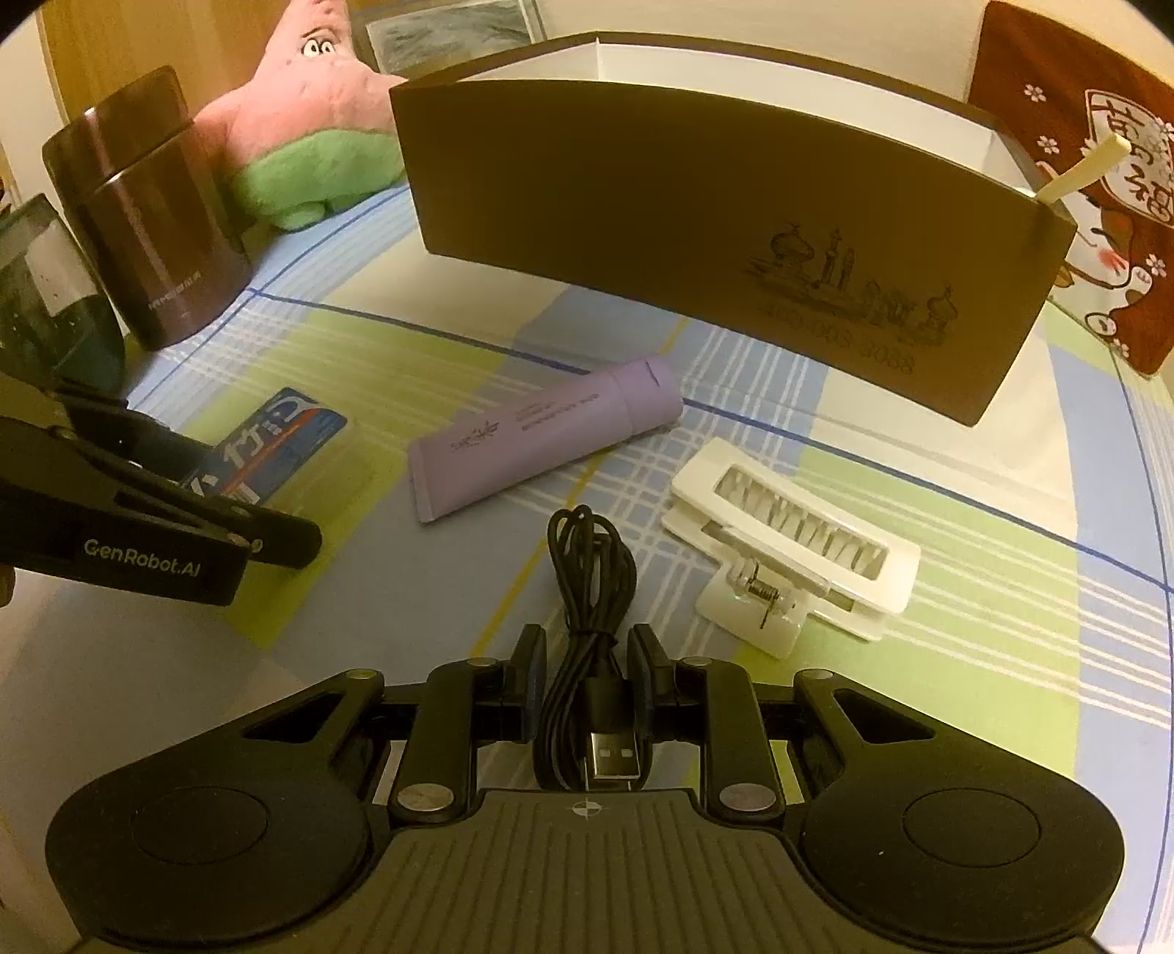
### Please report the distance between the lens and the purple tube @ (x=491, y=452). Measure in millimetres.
approximately 206 millimetres

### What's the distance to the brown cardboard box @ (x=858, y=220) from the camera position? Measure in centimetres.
approximately 17.8 centimetres

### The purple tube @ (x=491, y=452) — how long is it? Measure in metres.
approximately 0.111 metres

